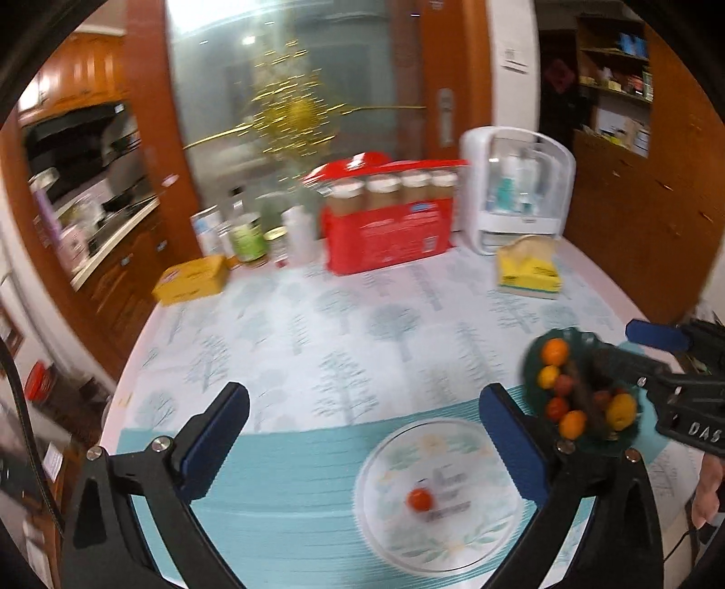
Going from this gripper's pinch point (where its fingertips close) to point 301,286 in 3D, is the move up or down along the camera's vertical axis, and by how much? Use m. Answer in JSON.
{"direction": "up", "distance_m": 0.077}

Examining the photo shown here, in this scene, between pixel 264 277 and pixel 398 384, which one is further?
pixel 264 277

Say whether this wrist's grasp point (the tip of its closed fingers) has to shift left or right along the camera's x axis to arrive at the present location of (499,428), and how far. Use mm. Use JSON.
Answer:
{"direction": "right", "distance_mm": 52}

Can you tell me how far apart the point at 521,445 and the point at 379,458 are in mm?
266

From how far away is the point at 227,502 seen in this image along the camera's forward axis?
252 millimetres

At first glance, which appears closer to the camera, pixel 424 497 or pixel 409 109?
pixel 424 497

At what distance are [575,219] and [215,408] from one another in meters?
2.462

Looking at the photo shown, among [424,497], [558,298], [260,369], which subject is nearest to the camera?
[424,497]

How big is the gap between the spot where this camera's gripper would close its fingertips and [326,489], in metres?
0.229

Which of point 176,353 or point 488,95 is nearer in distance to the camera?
point 176,353

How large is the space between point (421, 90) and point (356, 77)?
163mm

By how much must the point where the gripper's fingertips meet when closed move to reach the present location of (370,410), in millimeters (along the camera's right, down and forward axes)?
(13, 102, 218)

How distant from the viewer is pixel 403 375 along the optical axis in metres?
0.386

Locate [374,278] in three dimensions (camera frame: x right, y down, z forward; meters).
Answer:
(0.027, -0.058, 0.562)

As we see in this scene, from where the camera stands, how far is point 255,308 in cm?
51.9

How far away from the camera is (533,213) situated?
0.515 meters

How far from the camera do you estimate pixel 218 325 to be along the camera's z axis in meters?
0.490

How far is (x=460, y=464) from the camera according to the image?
280mm

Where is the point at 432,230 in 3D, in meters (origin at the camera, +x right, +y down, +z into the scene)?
(0.150, -0.159, 0.551)

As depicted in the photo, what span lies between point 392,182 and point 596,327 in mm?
491

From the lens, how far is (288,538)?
22.3 cm

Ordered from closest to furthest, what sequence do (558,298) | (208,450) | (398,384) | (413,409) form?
(208,450), (413,409), (398,384), (558,298)

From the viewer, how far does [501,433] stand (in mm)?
85

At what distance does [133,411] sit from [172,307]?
0.912 feet

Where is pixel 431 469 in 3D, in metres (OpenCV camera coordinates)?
(0.083, 0.191, 0.280)

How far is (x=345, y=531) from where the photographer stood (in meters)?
0.231

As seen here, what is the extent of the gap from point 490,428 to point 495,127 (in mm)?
591
